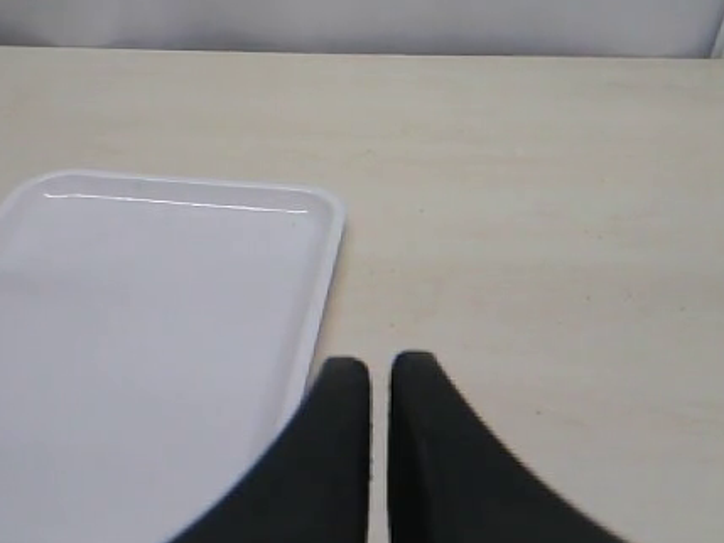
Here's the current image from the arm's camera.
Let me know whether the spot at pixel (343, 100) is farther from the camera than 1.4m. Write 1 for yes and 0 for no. 0
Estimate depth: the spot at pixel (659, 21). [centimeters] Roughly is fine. roughly 66cm
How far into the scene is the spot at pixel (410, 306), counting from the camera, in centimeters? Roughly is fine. roughly 43cm
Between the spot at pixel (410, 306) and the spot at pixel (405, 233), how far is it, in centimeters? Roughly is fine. roughly 7cm
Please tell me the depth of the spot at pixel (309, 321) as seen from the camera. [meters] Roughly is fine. roughly 0.42m
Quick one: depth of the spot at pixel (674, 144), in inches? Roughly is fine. roughly 23in
